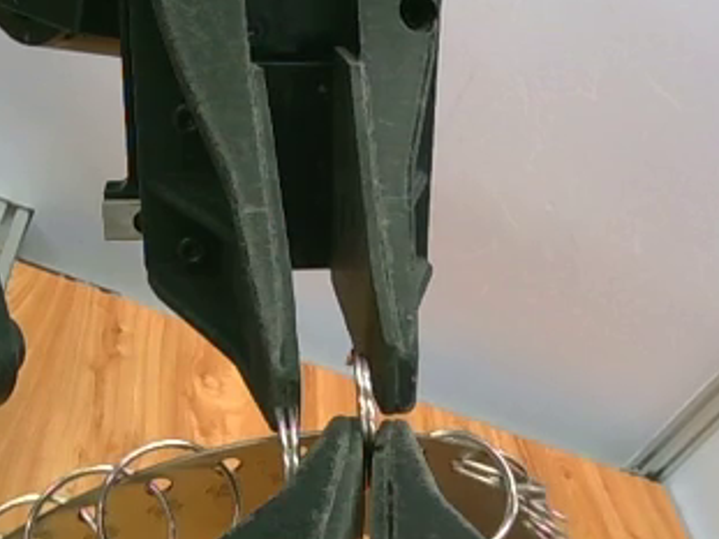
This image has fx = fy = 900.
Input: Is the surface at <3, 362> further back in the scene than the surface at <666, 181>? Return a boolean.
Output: false
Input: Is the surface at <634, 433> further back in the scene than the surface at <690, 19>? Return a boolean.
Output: true
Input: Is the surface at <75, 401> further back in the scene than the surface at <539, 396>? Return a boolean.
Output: false
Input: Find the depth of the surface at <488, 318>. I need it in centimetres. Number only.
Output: 89
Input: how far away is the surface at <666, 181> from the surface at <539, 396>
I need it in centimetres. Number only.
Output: 27
